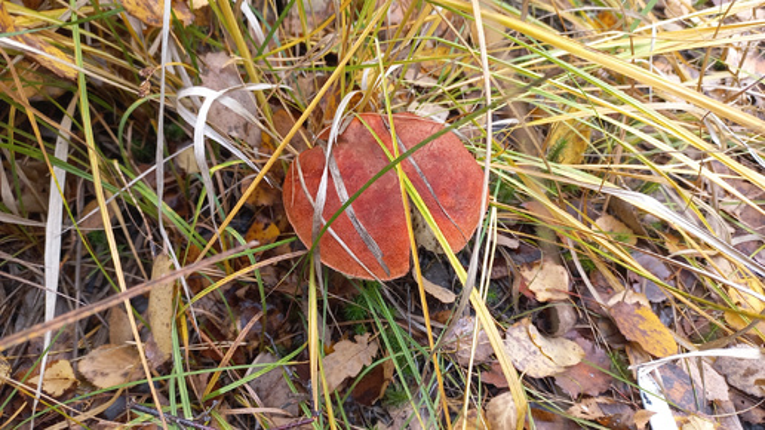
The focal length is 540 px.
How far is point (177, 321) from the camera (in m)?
0.347
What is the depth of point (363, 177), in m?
0.318
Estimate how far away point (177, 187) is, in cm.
41.1
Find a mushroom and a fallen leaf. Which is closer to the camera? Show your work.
Mushroom: at (384, 193), depth ≈ 31.6 cm
Fallen leaf: at (162, 309), depth ≈ 34.8 cm
Depths: 31.6 < 34.8
Answer: mushroom
